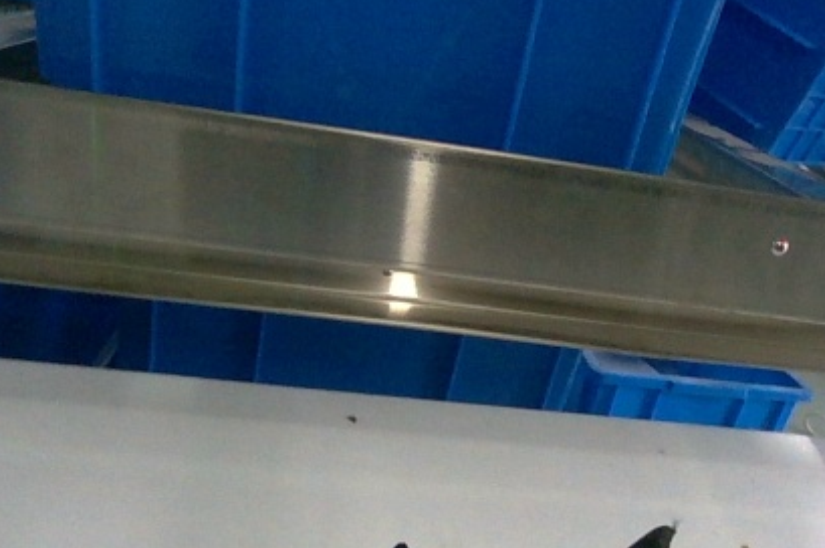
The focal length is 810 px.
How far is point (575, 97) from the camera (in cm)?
40.3
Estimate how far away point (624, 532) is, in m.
0.458
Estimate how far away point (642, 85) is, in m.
0.407
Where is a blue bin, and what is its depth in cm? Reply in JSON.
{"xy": [533, 21], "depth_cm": 37.6}
